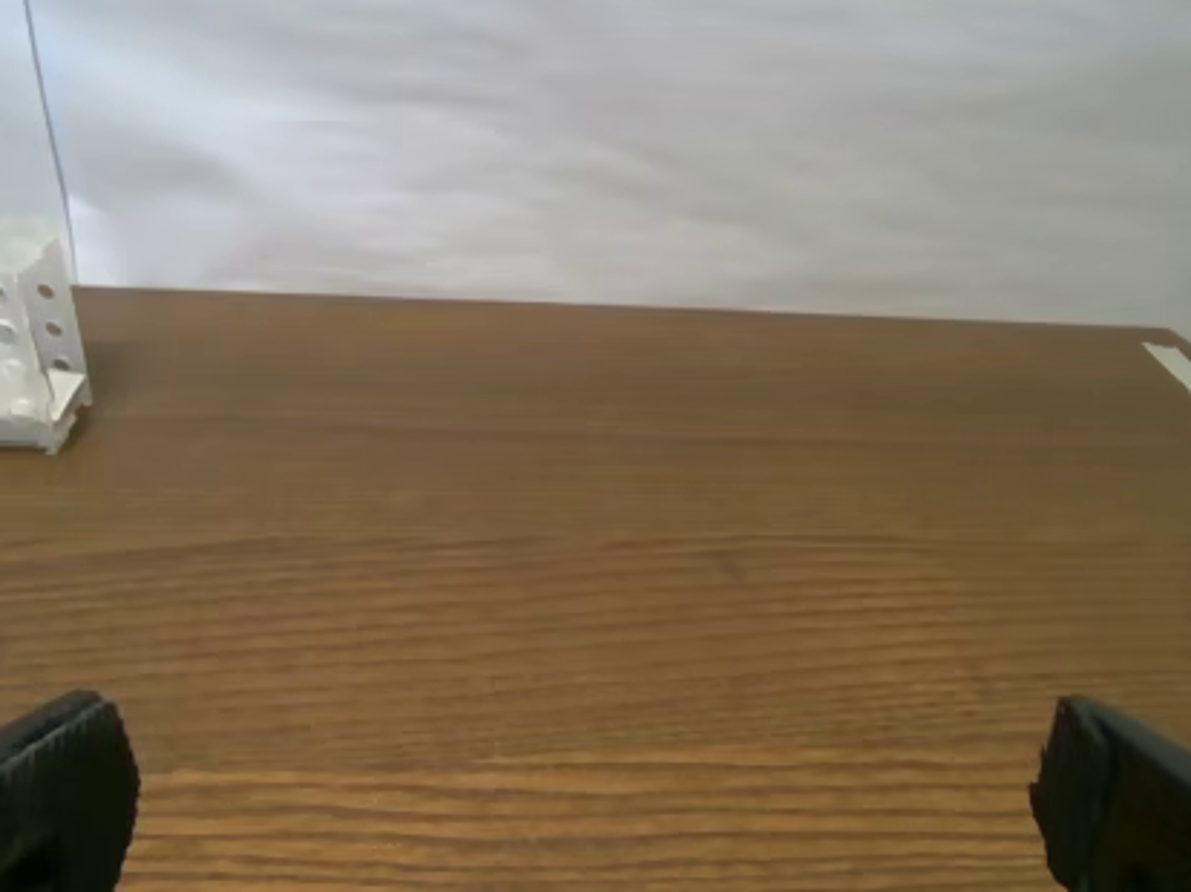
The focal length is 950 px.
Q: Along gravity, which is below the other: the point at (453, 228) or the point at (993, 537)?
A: point at (993, 537)
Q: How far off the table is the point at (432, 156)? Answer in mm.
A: 96
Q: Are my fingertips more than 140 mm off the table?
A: yes
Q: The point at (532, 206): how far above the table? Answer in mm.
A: 68
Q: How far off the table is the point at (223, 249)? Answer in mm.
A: 30
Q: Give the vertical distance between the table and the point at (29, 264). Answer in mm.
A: 85
